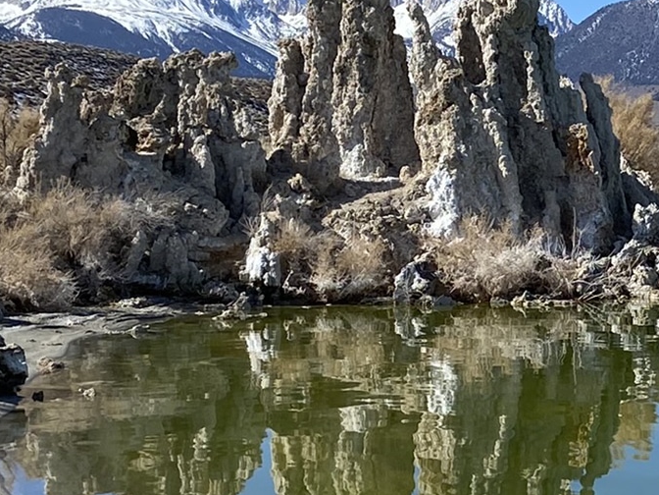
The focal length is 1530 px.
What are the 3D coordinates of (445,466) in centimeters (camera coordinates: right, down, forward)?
(93, 176, 1236)

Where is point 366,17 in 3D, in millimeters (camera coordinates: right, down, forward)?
(699, -4238, 28681)

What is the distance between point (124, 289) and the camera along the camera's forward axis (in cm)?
2444

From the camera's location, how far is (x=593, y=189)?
26.4 m

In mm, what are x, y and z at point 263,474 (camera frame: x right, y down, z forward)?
(-512, 1783, 12198)

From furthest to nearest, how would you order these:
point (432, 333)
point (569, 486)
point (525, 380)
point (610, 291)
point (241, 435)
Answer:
1. point (610, 291)
2. point (432, 333)
3. point (525, 380)
4. point (241, 435)
5. point (569, 486)

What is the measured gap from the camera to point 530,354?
19.1 metres

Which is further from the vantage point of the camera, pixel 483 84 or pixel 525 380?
pixel 483 84

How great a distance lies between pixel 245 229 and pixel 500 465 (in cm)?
1407

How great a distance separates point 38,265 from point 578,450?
1145cm

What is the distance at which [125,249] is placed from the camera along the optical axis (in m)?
25.1

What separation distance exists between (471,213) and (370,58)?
4.69 meters

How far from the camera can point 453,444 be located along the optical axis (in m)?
13.3

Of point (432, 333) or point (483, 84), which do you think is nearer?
point (432, 333)

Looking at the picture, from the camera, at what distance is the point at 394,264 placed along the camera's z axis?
2519cm

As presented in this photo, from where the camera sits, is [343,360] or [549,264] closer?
[343,360]

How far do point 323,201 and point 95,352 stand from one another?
8270 mm

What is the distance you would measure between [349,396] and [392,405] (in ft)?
2.34

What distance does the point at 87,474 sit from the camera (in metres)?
11.9

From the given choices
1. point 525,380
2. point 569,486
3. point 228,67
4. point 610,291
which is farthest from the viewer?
point 228,67

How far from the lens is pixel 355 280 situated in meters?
24.7

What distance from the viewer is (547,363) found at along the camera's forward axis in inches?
718

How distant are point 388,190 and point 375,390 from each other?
444 inches
